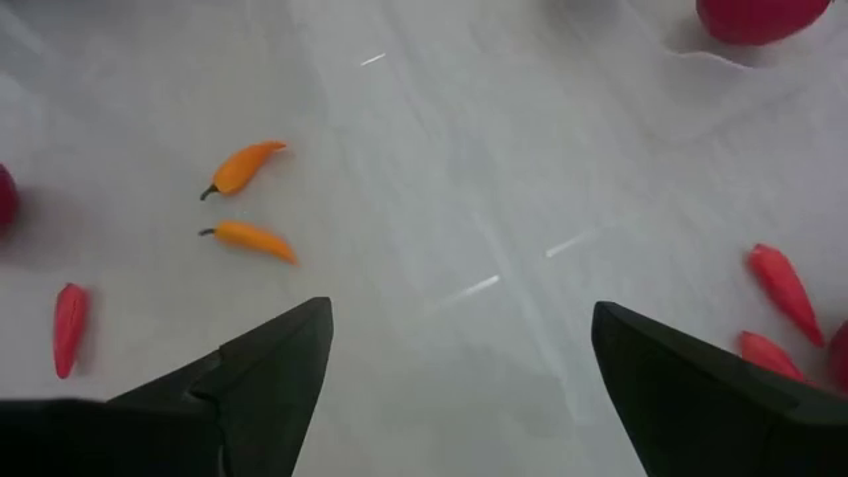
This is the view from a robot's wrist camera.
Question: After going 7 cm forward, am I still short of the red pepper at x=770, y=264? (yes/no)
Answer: Yes

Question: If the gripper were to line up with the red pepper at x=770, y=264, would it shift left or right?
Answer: Right

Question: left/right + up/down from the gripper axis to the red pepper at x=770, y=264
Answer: Right by 18.0 cm, down by 4.0 cm

